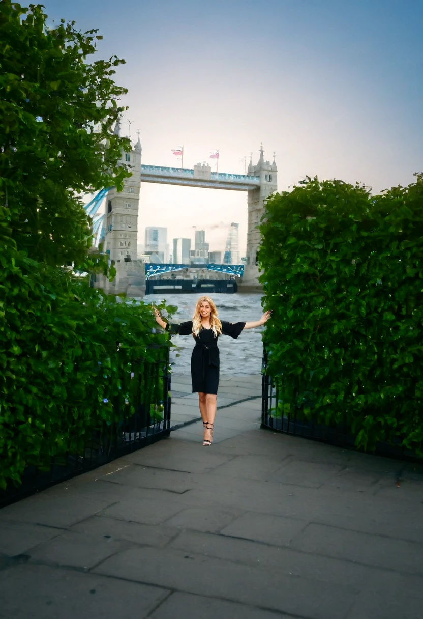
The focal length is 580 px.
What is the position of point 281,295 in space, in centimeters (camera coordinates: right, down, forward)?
(80, -16, 659)

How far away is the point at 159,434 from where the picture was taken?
6453mm

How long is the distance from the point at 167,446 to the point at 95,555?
2.79 metres

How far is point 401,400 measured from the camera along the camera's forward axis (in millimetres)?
5609

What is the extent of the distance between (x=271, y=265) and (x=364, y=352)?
60.8 inches

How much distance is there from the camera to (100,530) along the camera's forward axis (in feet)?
12.6

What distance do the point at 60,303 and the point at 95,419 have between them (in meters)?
1.17

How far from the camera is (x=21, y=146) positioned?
171 inches

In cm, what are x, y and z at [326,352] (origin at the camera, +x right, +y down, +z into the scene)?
(119, 44, 597)

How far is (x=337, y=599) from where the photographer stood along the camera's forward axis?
118 inches

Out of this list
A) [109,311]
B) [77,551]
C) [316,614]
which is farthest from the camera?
[109,311]

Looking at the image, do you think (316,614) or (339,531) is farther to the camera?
(339,531)

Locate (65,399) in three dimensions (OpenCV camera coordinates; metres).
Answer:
(-1.17, 0.72, 4.63)

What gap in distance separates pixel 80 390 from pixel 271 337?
2.74m

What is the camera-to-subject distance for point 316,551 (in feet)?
11.9

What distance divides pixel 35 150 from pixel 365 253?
3.29 m

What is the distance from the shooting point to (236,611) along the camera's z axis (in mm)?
2869

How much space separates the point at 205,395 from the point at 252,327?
95 cm

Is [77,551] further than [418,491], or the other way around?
[418,491]

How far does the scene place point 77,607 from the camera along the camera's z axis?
2885 millimetres

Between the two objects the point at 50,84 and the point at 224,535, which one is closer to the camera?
the point at 224,535

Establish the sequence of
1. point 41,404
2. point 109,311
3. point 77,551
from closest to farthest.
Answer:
point 77,551
point 41,404
point 109,311

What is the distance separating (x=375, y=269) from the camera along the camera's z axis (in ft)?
18.6
